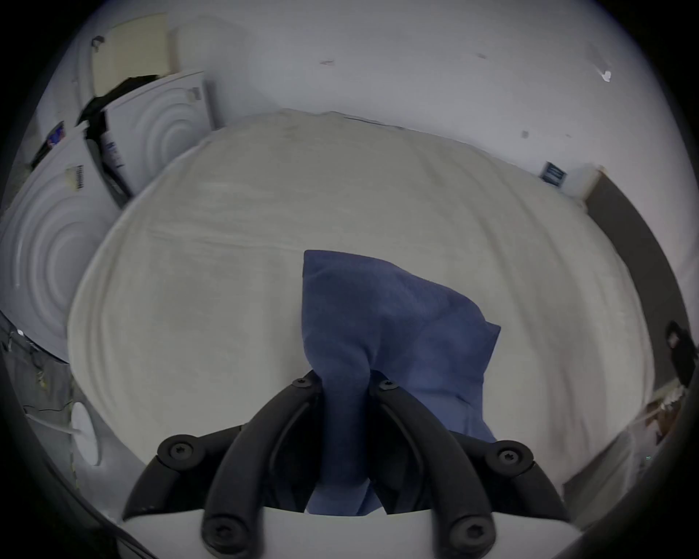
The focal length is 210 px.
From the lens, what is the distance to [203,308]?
0.707 feet

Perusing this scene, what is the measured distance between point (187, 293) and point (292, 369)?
177 millimetres

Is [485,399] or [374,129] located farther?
[374,129]

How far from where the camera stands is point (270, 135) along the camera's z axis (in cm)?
51.7

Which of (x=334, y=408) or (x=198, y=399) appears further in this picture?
(x=198, y=399)

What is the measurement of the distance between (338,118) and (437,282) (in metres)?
0.782

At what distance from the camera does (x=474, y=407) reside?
0.173 meters

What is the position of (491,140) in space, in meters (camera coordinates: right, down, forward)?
(0.691, -0.687, 0.704)

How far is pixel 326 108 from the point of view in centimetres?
75.0

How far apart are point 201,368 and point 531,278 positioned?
517 millimetres

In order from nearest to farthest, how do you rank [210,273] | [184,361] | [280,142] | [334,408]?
[334,408], [184,361], [210,273], [280,142]

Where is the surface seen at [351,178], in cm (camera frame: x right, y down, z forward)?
(0.2, -20.3, 38.1)

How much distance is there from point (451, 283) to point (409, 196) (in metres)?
0.194

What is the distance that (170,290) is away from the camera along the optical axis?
22.1 cm

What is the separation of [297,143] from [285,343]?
1.710ft

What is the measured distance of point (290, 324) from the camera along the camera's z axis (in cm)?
21.8

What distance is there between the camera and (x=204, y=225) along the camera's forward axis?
0.286 meters

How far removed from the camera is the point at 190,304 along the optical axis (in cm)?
21.6

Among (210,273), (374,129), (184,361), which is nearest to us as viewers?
(184,361)

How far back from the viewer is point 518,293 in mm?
265

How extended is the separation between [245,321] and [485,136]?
46.43 inches

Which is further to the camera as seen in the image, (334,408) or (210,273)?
(210,273)

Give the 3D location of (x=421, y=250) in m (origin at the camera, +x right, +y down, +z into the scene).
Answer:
(0.104, -0.044, 0.291)
